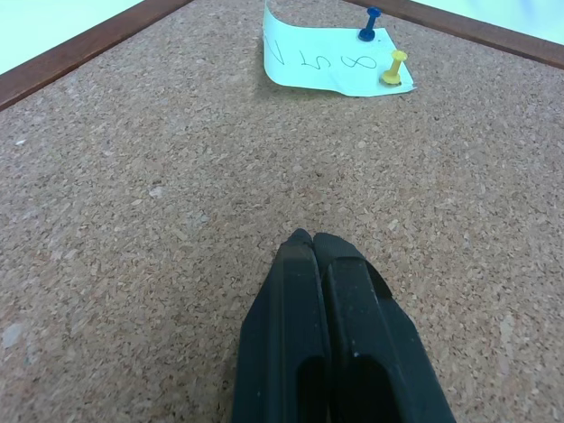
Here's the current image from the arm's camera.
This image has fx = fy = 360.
The camera is separated from the blue pushpin located at (369,23) by 0.168 meters.
The camera sees the yellow pushpin located at (392,70) at a depth of 0.150 meters.
Measured point to point, the yellow pushpin located at (392,70) and the blue pushpin located at (369,23) are 0.035 meters apart.
